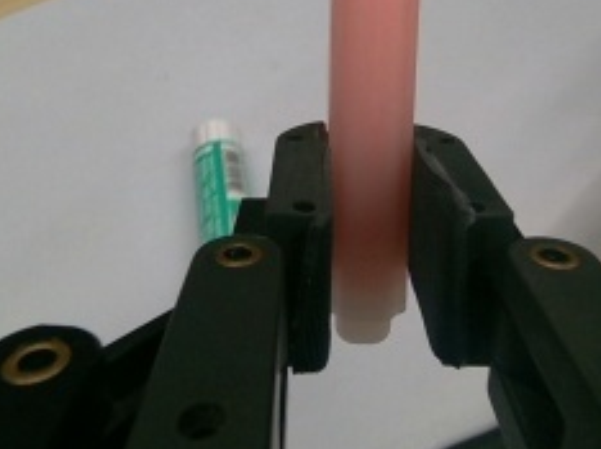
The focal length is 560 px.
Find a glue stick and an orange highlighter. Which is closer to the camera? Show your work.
Glue stick: at (217, 155), depth ≈ 26.3 cm
Orange highlighter: at (371, 121), depth ≈ 9.1 cm
Compare the depths: 9.1 < 26.3
Closer to the camera: orange highlighter
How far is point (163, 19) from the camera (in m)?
0.356
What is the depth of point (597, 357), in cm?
5.6
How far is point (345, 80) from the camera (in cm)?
8.9
